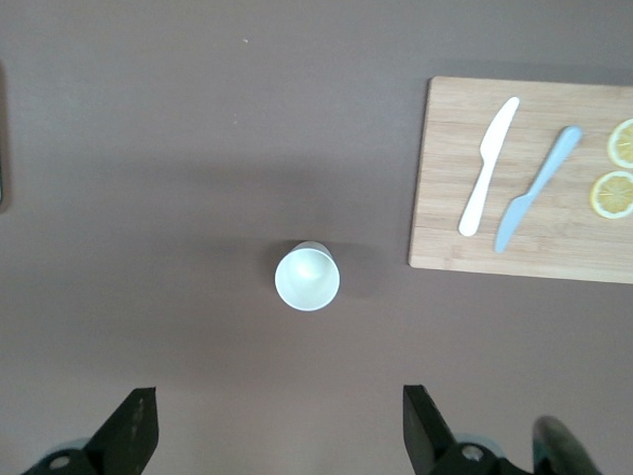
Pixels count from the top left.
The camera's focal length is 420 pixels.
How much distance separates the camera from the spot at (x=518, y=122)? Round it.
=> It's roughly 51 cm from the lens.
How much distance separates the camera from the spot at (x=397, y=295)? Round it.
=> It's roughly 58 cm from the lens.
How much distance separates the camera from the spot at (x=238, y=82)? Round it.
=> It's roughly 52 cm from the lens.
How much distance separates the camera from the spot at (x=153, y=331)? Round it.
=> It's roughly 60 cm from the lens.
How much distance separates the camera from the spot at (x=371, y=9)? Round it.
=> It's roughly 50 cm from the lens.
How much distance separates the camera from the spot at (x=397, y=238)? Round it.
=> It's roughly 56 cm from the lens.
